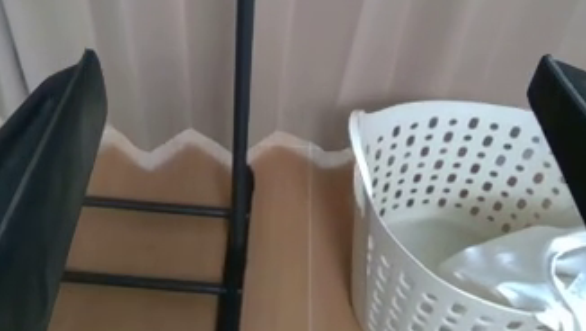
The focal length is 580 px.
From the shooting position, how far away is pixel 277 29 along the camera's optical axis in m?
1.11

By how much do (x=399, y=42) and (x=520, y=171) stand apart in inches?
12.65

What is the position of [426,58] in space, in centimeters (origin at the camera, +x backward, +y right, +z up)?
(-111.8, 25.8, 20.7)

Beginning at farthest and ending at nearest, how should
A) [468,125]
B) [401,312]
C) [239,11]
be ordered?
[468,125] → [401,312] → [239,11]

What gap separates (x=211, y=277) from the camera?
1.10 meters

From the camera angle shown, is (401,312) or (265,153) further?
(265,153)

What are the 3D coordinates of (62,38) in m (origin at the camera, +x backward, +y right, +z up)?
(-1.070, -0.433, 0.238)

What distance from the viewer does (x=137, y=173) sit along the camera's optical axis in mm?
1247

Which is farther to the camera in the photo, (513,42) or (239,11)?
(513,42)

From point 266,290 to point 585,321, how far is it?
54.6 centimetres

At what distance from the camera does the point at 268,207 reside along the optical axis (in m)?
1.23

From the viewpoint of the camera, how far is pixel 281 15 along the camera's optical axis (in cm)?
108.7

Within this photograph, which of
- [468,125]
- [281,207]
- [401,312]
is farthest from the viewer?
[281,207]

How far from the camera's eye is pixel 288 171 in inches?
51.12

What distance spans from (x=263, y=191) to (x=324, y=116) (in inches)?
8.08

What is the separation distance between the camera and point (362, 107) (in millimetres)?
1216

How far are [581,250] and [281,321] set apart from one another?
1.669ft

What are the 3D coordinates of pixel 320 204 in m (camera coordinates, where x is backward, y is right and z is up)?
(-1.248, 0.059, -0.078)

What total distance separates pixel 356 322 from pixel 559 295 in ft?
1.37

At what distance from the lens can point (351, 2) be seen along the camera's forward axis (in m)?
1.02

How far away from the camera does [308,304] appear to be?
1.08 m

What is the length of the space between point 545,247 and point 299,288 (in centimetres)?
46.6
